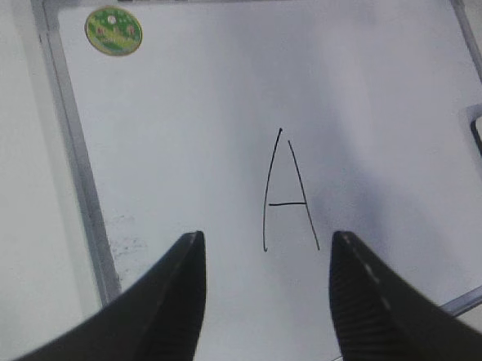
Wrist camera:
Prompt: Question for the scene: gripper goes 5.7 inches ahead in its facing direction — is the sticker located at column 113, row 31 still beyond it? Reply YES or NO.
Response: YES.

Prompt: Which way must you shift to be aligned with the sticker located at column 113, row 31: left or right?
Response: left

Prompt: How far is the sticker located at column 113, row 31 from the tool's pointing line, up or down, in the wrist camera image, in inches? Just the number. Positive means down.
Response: -1.8

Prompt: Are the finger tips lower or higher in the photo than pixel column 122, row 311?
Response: Higher.

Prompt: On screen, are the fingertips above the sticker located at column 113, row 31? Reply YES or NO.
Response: NO.

